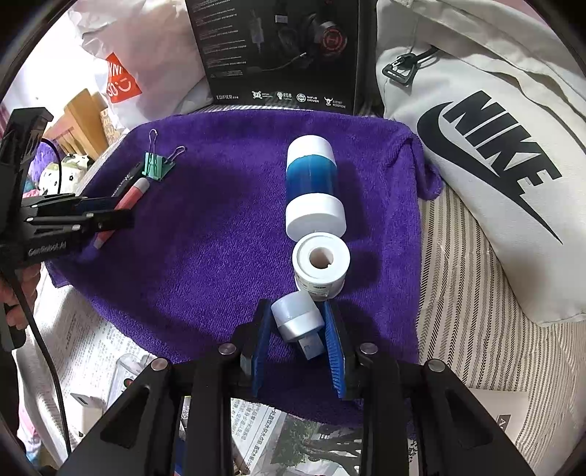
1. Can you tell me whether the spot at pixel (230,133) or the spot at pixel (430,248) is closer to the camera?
spot at pixel (430,248)
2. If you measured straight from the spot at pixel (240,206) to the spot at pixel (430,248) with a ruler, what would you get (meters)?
0.147
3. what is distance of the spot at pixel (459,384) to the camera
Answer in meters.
0.052
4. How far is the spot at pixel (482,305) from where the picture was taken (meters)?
0.119
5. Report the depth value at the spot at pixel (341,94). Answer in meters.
0.208
